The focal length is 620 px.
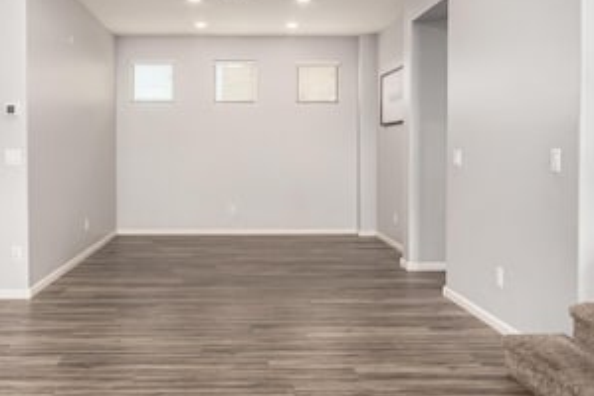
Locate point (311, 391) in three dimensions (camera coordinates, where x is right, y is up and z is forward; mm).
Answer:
(59, -905, 3031)

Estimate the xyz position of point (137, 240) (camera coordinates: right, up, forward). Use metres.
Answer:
(-2.07, -0.54, 7.94)

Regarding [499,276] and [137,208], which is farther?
[137,208]

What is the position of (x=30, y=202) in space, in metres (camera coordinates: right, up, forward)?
(-2.11, -0.04, 4.78)

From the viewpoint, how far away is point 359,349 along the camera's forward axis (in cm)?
368

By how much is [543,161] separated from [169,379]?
7.45ft

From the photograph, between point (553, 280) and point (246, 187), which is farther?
point (246, 187)

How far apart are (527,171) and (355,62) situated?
5.29m

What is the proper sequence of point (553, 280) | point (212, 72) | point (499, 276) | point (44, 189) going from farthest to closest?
1. point (212, 72)
2. point (44, 189)
3. point (499, 276)
4. point (553, 280)

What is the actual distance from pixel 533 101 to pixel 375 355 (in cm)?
166

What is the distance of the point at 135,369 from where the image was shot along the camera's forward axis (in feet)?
10.7

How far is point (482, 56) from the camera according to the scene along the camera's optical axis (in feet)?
13.9

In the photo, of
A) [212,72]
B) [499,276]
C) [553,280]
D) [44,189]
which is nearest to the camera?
[553,280]

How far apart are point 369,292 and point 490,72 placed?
204 cm

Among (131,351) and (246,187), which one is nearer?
(131,351)

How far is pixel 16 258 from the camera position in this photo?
475cm

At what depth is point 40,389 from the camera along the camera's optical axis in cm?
297

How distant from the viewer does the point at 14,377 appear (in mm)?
3116

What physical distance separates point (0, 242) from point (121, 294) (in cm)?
102

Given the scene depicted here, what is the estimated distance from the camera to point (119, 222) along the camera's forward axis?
8.49 metres

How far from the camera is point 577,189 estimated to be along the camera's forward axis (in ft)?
10.3

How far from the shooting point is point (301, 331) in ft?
13.3

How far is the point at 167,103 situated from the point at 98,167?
1.62 meters
